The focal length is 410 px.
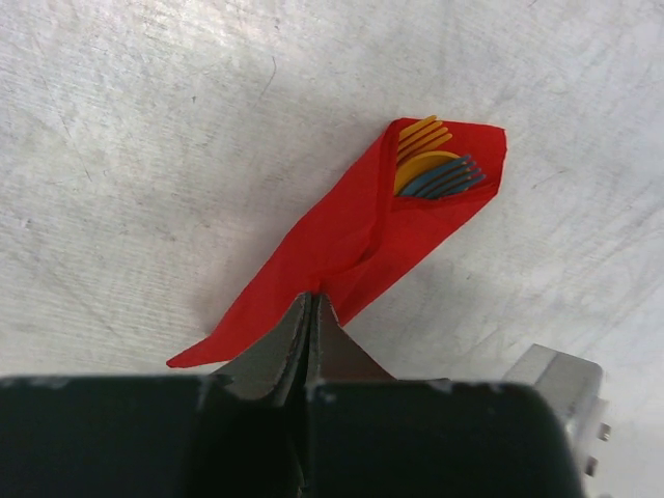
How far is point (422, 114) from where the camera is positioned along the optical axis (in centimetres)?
22.0

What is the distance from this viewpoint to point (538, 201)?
0.254m

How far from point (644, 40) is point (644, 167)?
0.248 feet

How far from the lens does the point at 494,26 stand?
0.208 metres

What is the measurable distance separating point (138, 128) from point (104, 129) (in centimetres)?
1.6

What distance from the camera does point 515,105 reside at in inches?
8.93

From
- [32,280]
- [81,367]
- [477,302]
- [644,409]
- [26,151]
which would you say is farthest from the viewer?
[644,409]

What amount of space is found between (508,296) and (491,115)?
0.123 metres

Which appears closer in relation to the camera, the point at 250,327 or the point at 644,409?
the point at 250,327

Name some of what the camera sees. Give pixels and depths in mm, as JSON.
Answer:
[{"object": "napkin", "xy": [353, 244], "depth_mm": 218}, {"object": "utensils", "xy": [434, 162], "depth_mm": 221}]

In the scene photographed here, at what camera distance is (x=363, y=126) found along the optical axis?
0.712 feet

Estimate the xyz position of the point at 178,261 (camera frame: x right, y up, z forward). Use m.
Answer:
(-0.085, -0.005, 0.229)

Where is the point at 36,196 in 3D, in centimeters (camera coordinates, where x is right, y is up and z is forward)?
(-14.7, 2.9, 20.3)

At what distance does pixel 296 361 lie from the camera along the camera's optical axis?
0.085m

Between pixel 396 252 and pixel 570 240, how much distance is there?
12.5 cm

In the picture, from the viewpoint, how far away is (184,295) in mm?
238

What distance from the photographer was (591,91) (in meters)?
0.231

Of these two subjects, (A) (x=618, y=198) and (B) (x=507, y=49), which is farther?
(A) (x=618, y=198)
